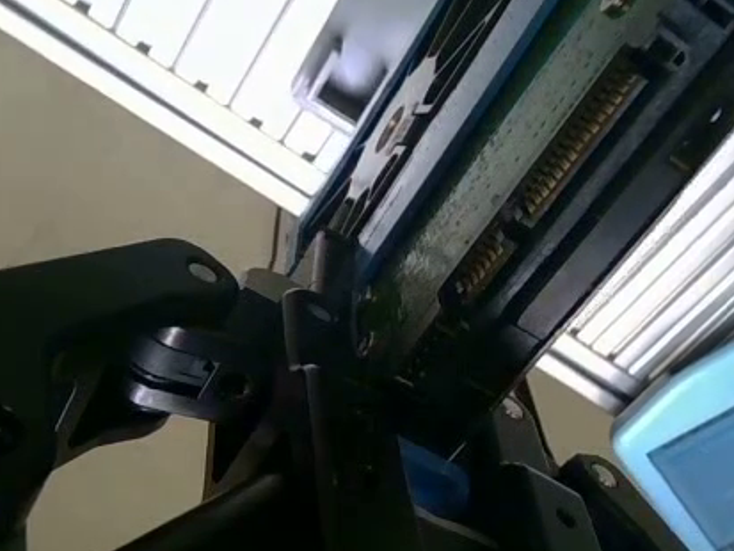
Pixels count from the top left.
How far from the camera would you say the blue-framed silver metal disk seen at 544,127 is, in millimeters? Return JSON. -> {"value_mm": 105}
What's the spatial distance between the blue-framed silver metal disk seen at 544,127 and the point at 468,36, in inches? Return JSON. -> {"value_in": 2.1}
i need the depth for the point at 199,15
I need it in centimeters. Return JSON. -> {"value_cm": 43.3}
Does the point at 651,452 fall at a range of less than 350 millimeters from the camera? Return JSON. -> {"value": false}
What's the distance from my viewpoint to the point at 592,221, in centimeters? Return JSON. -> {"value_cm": 10.1}
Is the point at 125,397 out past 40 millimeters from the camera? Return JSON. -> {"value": true}
